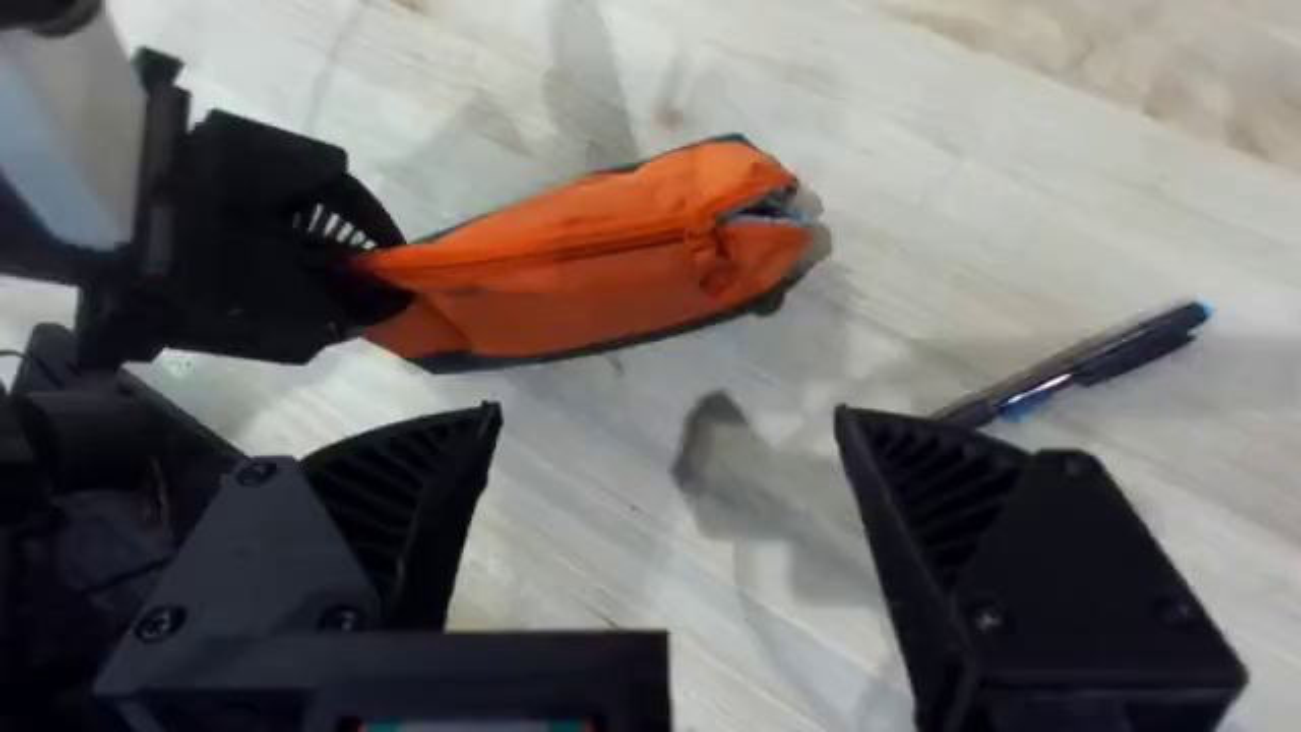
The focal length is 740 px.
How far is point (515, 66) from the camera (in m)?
0.409
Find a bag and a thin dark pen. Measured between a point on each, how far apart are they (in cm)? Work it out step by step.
Bag: pixel (590, 265), depth ≈ 30.7 cm
Thin dark pen: pixel (1076, 360), depth ≈ 32.4 cm
Difference in the image plane ≈ 21.4 cm
Depth difference = 32.4 - 30.7 = 1.7 cm
Distance = √(difference in the image plane² + depth difference²) = √(21.4² + 1.7²) = 21.5 cm
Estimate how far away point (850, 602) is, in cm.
36.0
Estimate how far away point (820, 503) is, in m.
0.364
